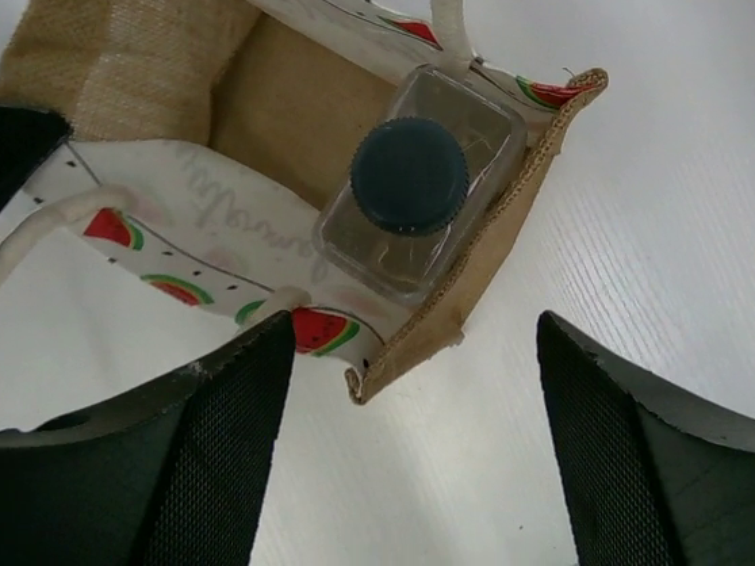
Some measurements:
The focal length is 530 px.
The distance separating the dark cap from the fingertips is 2 inches.
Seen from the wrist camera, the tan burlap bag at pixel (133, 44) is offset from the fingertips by 5 inches to the left.
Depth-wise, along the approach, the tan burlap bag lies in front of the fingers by 6 inches.
